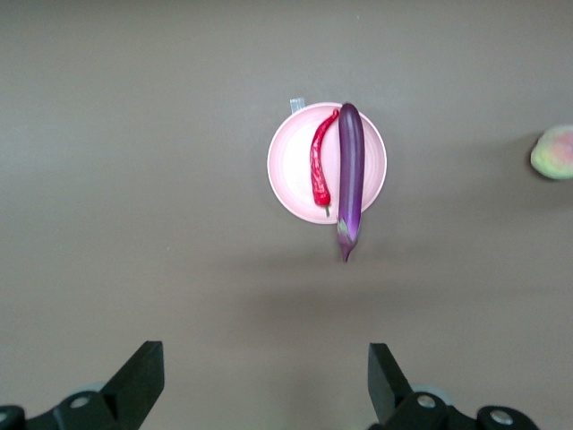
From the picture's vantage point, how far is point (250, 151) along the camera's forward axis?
1.983 feet

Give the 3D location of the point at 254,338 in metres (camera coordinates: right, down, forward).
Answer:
(-0.065, 0.223, 0.648)

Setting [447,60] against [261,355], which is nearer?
[447,60]

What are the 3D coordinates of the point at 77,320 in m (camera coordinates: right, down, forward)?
(-0.418, 0.200, 0.679)

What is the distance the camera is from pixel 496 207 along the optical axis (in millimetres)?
577

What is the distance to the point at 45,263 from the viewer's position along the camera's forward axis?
2.194 ft

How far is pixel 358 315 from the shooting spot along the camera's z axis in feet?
2.05

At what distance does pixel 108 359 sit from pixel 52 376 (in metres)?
0.13

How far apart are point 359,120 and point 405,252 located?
23.8 cm

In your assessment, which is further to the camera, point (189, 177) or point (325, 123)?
point (189, 177)

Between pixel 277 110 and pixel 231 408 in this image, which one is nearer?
pixel 277 110

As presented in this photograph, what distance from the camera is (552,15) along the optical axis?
53.2 cm

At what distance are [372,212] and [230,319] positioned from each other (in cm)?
32.6

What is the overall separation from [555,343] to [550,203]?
0.24 m

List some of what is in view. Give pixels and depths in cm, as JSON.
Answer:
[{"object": "pink plate", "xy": [291, 160], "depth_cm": 59.0}]

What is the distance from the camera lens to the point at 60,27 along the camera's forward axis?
60.3 centimetres

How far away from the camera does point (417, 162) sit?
1.908 ft

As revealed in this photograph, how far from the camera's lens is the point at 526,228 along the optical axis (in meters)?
0.58
